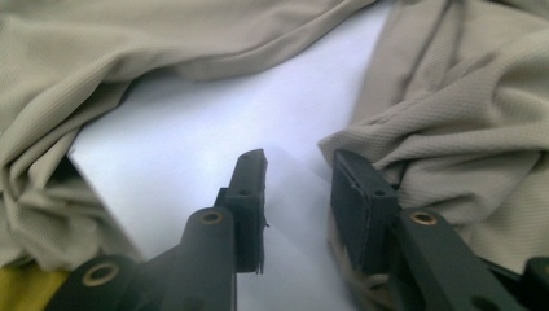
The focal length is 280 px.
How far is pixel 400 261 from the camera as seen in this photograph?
0.065 metres

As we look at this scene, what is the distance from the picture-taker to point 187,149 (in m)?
0.132

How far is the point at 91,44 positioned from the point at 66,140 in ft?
0.175

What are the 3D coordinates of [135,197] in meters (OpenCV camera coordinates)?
(-0.062, 0.019, 0.125)

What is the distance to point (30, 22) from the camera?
0.557ft

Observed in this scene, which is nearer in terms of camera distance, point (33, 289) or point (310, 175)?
point (310, 175)

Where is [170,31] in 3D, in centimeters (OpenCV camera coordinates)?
(-5.8, -6.9, 15.6)

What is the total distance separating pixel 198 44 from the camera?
0.448 feet

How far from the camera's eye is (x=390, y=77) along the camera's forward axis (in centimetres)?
11.6

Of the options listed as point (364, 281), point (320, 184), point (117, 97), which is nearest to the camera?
point (364, 281)

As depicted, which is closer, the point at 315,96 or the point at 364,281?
the point at 364,281

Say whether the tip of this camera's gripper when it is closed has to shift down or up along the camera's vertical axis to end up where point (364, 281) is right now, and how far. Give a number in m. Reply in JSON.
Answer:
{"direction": "down", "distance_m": 0.031}

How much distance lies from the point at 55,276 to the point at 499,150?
9.05 inches

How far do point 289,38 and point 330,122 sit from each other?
1.95 inches

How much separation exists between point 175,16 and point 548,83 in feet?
0.556

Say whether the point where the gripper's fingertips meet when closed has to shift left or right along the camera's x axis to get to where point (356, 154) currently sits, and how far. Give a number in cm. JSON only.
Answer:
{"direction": "right", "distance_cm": 2.0}

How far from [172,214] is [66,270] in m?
0.100

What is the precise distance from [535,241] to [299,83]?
10.0 centimetres

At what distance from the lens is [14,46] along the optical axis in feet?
0.550

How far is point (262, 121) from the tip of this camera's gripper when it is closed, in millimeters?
31

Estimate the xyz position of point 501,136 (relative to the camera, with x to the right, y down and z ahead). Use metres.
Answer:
(0.070, -0.006, 0.085)

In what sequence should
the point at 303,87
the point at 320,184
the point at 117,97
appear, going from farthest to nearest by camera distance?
the point at 117,97 → the point at 303,87 → the point at 320,184

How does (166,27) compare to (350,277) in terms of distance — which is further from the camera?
(166,27)

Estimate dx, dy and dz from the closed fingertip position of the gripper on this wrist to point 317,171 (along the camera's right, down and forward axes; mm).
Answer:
(7, 0, -8)

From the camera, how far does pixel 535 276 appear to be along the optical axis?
0.055 m

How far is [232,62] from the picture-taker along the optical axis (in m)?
0.128

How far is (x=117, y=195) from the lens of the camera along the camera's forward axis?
0.416ft
